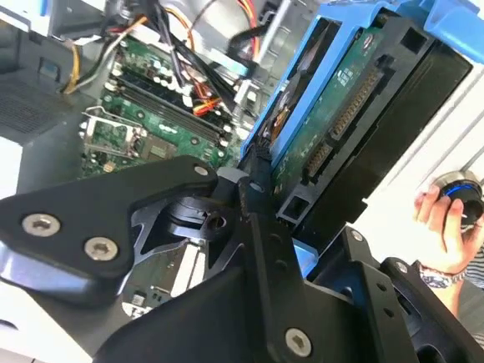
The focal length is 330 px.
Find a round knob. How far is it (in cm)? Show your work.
Location: (461, 185)
Edge pixels: (447, 173), (481, 215)
Apparent span = sqrt((481 - 447)^2 + (215 - 173)^2) = 54 px
Actual span: about 7.2 cm
Depth = focal length * actual span / apparent span = 330 * 7.2 / 54 = 44.0 cm
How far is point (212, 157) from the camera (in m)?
0.450
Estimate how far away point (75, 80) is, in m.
0.385
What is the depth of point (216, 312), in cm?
6.8
